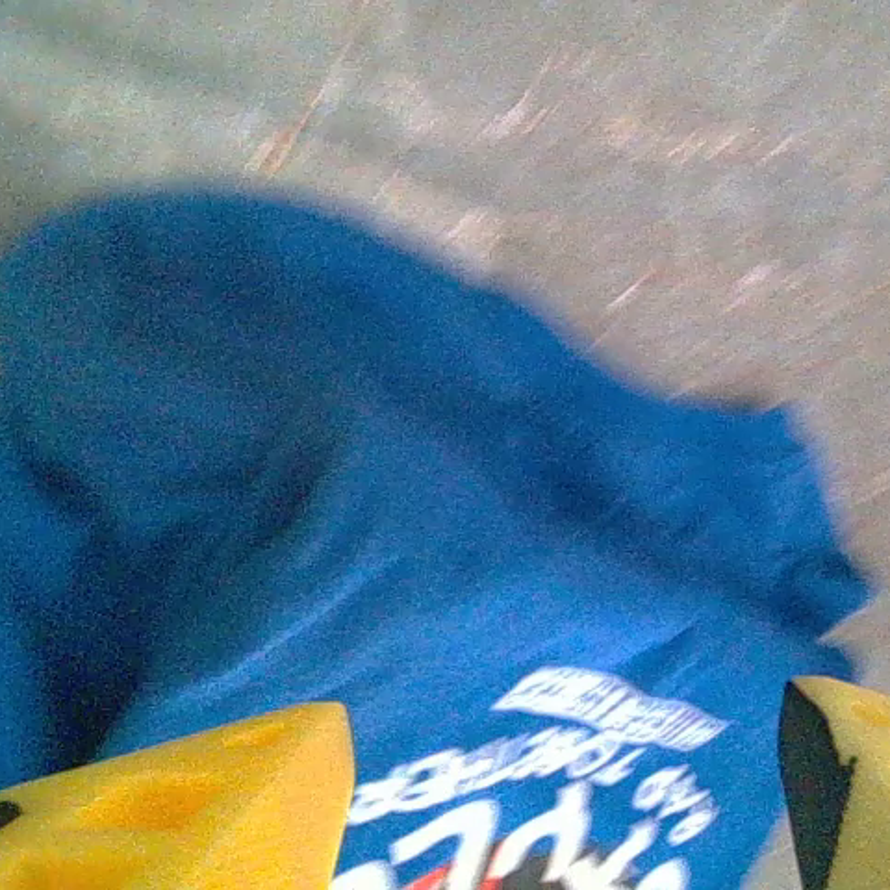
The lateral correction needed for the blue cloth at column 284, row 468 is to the left.
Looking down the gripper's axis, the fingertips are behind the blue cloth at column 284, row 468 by 1.9 in.
